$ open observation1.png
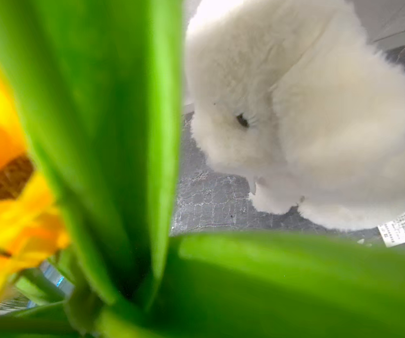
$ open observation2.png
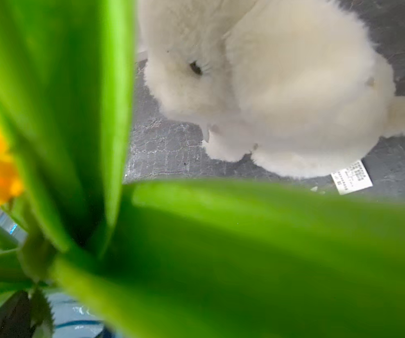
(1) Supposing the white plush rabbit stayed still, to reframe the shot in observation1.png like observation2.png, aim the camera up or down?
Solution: down
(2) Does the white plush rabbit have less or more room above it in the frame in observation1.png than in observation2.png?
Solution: more
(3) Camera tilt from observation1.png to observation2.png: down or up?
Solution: down
